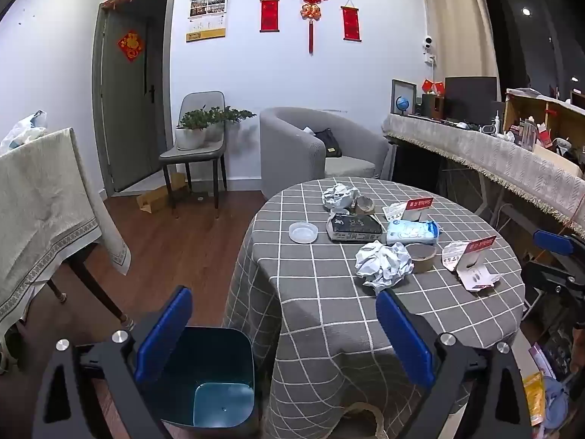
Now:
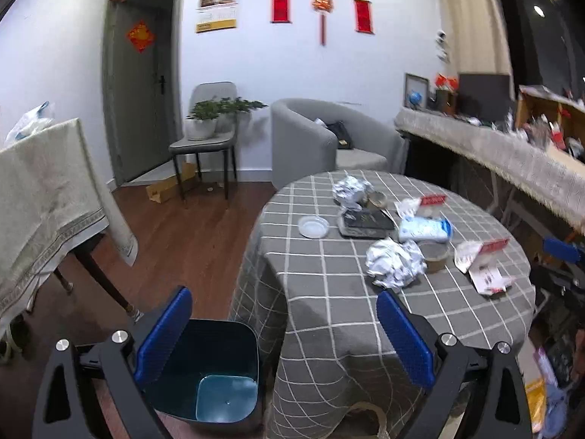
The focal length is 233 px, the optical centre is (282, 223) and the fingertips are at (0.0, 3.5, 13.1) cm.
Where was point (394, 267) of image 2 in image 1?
[382, 268]
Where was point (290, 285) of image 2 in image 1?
[282, 288]
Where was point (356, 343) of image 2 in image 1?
[348, 341]
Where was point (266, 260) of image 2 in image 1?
[259, 266]
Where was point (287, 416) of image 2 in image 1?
[284, 417]
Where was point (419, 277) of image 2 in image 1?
[407, 277]
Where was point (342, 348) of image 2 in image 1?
[335, 347]
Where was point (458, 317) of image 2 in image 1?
[447, 314]
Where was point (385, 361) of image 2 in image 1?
[378, 358]
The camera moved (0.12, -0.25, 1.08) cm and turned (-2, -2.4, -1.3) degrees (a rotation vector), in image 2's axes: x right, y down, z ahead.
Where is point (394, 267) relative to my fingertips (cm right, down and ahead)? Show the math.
In image 1: (382, 268)
Lens distortion: too large to triangulate
Depth by eye ~ 20.1 cm
Right of the camera ~ 10.7 cm
Down from the camera ~ 4.2 cm
Offset = (right, down, depth) - fingertips = (10.7, 4.2, 20.1) - (0.0, 3.5, 13.1) = (10.7, 0.7, 7.0) cm
Between the fingers? no
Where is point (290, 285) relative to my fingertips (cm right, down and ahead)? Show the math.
In image 1: (282, 288)
Lens distortion: small
Without the rotation = (282, 288) rotated by (2, 2.4, 1.3) degrees = (290, 279)
Parallax in y = 279 - 285 = -6 px, too small to triangulate
Depth by eye ~ 22.7 cm
Right of the camera ~ 0.7 cm
Down from the camera ~ 6.2 cm
Offset = (right, down, depth) - fingertips = (0.7, 6.2, 22.7) - (0.0, 3.5, 13.1) = (0.7, 2.7, 9.6) cm
Between the fingers? no
